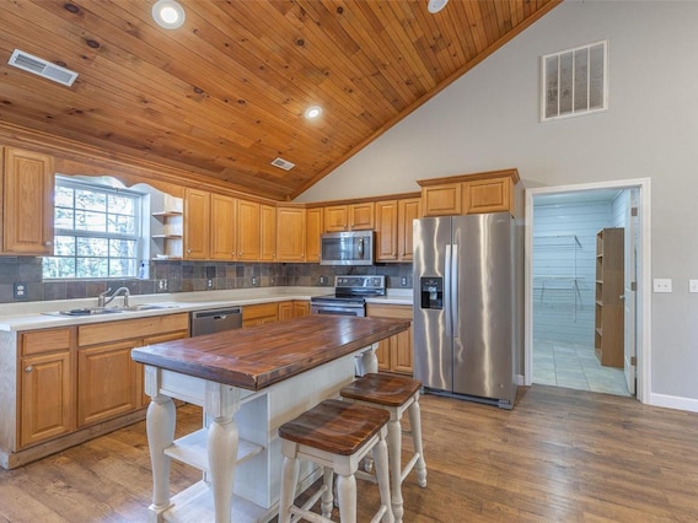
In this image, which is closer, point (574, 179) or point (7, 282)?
point (7, 282)

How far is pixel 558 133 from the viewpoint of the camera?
3837 mm

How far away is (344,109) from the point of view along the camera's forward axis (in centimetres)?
423

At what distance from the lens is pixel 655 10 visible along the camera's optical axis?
344cm

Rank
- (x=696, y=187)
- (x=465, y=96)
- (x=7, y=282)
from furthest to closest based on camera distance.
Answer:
(x=465, y=96) → (x=696, y=187) → (x=7, y=282)

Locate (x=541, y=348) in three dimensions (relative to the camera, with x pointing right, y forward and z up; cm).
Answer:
(311, 586, -140)

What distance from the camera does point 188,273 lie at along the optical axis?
4.21 m

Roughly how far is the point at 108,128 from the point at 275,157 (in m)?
1.85

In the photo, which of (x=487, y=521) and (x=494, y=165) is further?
(x=494, y=165)

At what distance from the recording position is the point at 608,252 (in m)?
4.96

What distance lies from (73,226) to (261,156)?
6.78 ft

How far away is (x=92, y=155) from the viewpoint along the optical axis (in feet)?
10.3

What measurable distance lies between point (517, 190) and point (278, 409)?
3449 millimetres

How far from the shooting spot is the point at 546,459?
2466 millimetres

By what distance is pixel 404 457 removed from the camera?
2495 millimetres

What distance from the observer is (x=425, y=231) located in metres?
3.75

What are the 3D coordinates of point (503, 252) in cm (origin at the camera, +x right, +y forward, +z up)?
(144, 338, 9)

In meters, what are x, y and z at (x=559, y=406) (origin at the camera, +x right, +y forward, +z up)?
(1.97, 3.40, -1.36)

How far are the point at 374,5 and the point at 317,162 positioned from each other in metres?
2.24

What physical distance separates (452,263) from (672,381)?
7.50 ft

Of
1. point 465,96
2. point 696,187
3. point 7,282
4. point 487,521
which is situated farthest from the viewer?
point 465,96

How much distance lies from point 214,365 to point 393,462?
105cm

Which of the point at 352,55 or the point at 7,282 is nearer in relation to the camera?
the point at 7,282
